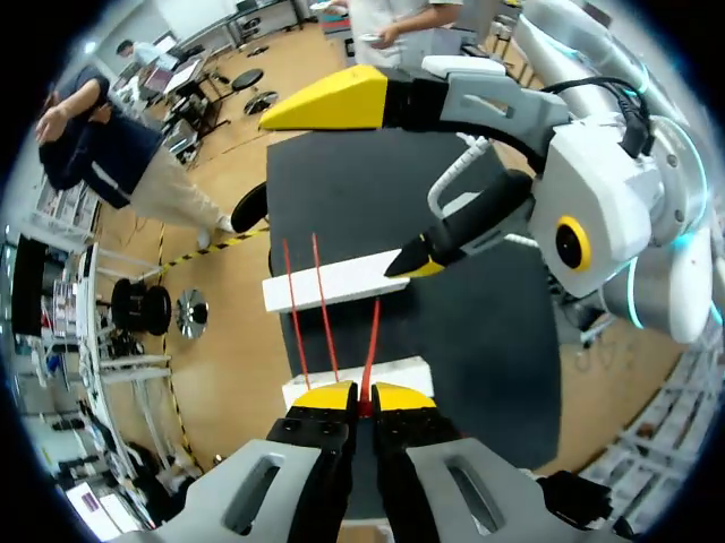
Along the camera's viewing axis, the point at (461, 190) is 2 ft out.
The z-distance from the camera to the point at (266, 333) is 4 ft.
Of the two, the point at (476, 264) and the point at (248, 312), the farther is the point at (248, 312).
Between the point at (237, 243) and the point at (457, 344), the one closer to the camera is the point at (457, 344).
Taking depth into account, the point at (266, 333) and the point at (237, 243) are 2 ft apart.
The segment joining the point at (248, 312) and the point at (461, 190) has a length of 4 ft.
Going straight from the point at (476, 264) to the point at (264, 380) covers 4 ft.
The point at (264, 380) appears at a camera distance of 4 ft.
